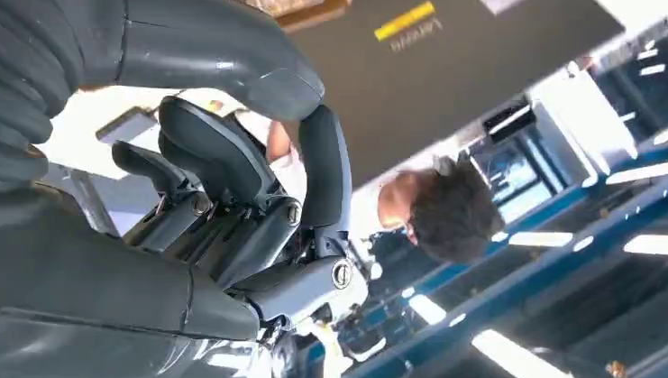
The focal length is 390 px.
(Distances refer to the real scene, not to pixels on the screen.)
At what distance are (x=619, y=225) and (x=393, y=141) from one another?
5.118 metres

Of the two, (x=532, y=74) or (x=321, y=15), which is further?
(x=532, y=74)

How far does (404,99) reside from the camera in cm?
41.4

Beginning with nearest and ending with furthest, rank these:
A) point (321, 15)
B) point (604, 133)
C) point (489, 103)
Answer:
1. point (321, 15)
2. point (489, 103)
3. point (604, 133)

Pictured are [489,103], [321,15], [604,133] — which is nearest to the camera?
[321,15]

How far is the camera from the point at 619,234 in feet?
14.402

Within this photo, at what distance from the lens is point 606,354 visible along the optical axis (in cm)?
305.7

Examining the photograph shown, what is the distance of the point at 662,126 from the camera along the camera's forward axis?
5002mm

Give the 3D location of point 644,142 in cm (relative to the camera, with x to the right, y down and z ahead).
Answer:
(390.4, -59.2, 504.9)

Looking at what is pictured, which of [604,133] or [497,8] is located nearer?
[497,8]

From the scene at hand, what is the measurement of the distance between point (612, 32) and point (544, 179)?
5.487 metres

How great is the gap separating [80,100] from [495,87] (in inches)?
17.64

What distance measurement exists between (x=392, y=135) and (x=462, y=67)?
10.8cm

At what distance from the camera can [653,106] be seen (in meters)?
5.006

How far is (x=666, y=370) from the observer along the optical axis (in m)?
2.164

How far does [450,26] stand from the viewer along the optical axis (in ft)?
1.418

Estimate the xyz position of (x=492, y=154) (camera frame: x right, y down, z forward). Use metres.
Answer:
(2.139, -0.464, 5.363)

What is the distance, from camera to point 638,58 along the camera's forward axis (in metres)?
4.995

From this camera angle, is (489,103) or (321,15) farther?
(489,103)

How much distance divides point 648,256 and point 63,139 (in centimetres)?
464.5

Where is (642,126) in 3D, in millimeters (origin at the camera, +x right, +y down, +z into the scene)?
(3880, -785, 5046)

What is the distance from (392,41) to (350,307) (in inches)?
75.23

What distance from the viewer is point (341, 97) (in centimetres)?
42.4
